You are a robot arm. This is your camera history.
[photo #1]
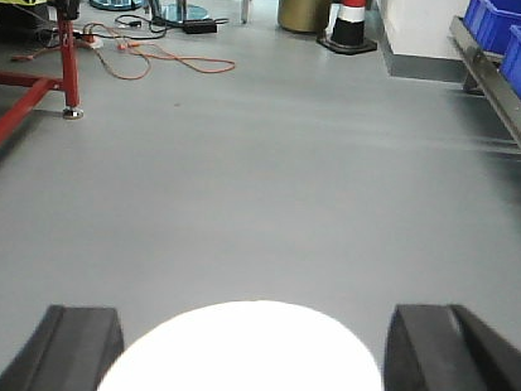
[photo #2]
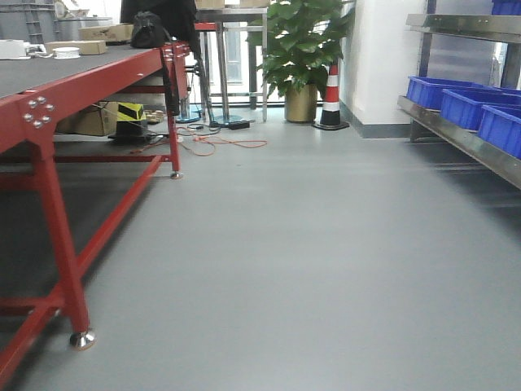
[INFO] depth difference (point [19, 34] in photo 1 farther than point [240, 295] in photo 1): 127 cm
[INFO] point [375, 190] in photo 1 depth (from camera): 213 cm
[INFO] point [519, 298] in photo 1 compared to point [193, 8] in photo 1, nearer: point [519, 298] in photo 1
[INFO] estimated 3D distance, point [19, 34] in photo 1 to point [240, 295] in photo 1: 196 cm
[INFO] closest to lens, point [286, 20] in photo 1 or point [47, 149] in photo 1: point [47, 149] in photo 1
